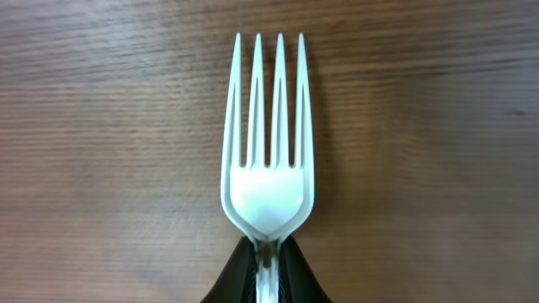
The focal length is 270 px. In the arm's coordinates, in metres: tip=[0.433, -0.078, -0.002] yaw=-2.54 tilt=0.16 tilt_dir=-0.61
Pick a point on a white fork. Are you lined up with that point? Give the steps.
White fork: pixel (266, 190)
Going straight down, the gripper lands at: (267, 248)
Error right in the picture: about -0.001 m
Error up in the picture: about 0.024 m
Picture right, in the arm's axes = (cos(yaw), sin(yaw)) = (cos(-2.54), sin(-2.54)) = (-0.824, -0.566)
Picture up, in the arm's axes = (-sin(yaw), cos(yaw)) = (0.566, -0.824)
Move = error right * picture right + error up * picture up = -0.001 * (-0.824, -0.566) + 0.024 * (0.566, -0.824) = (0.014, -0.019) m
Target = tip + move = (0.433, -0.078) + (0.014, -0.019) = (0.447, -0.097) m
Length of the move = sqrt(0.014^2 + (-0.019)^2) = 0.024 m
Lined up (within 0.02 m)? 0.024 >= 0.02, so no
